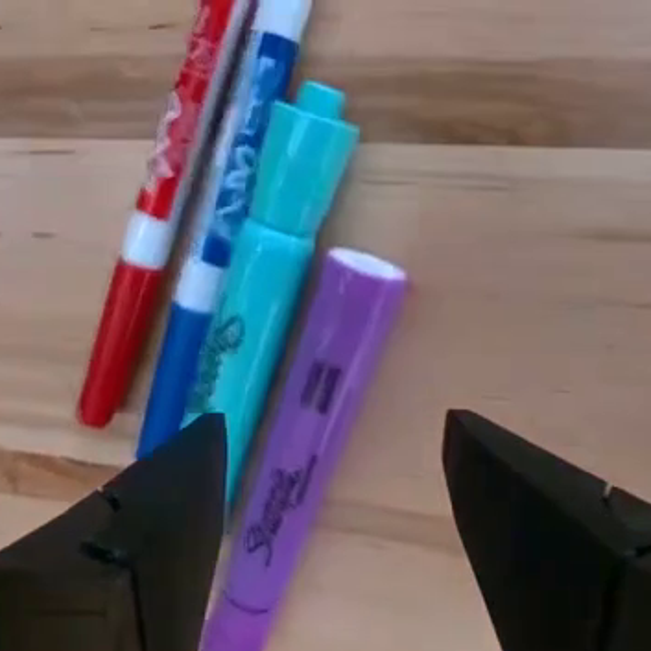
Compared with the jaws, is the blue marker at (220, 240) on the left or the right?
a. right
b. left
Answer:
b
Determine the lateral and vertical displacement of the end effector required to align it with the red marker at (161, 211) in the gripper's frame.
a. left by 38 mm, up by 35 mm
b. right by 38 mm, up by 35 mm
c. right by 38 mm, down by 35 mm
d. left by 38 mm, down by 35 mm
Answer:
a
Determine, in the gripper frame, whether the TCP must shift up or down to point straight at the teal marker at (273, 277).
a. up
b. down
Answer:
a
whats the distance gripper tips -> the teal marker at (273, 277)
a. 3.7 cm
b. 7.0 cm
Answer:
a
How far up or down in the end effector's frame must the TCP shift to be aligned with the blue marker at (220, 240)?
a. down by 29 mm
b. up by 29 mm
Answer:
b
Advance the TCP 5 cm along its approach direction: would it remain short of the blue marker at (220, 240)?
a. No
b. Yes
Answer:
a
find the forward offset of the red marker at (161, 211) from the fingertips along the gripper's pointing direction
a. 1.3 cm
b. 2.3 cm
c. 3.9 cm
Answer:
c
